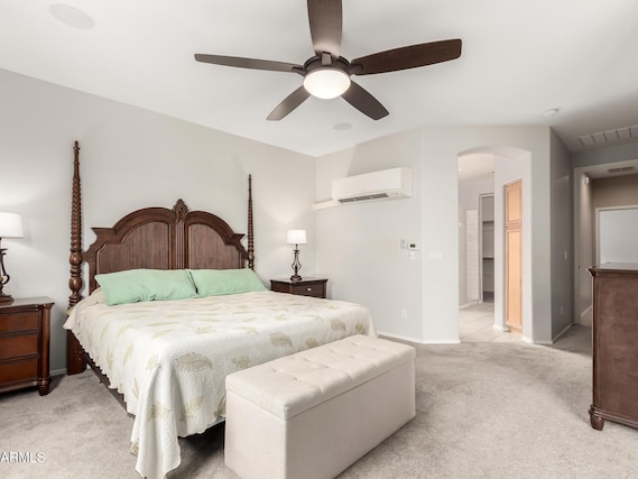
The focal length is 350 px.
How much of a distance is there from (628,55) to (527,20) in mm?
1097

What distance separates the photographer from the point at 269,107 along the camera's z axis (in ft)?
12.0

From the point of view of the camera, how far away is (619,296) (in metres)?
2.13

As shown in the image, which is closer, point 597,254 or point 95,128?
point 95,128

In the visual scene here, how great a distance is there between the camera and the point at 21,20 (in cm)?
234

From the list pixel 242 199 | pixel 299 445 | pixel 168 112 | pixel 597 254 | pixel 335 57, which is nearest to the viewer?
pixel 299 445

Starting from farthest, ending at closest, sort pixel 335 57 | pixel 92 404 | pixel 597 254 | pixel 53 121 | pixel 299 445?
1. pixel 597 254
2. pixel 53 121
3. pixel 92 404
4. pixel 335 57
5. pixel 299 445

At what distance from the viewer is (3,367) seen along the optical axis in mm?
2584

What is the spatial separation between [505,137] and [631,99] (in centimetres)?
115

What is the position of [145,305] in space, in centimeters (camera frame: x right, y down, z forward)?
(-143, 55, 289)

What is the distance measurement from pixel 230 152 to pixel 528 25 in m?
3.37

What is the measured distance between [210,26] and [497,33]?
1.94m

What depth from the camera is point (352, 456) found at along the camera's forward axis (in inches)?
70.5

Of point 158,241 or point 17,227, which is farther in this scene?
point 158,241

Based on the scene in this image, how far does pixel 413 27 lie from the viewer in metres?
2.31

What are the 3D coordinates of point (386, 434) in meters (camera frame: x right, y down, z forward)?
(0.39, 1.13, 2.01)

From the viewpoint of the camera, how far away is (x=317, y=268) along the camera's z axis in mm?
5548

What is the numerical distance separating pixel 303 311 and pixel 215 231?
2.09m

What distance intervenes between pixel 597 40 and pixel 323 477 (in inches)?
129

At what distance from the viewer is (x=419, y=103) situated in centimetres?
351

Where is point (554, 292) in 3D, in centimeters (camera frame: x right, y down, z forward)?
(290, 65, 423)

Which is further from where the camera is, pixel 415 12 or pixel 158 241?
pixel 158 241

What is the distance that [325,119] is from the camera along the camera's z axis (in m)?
3.97
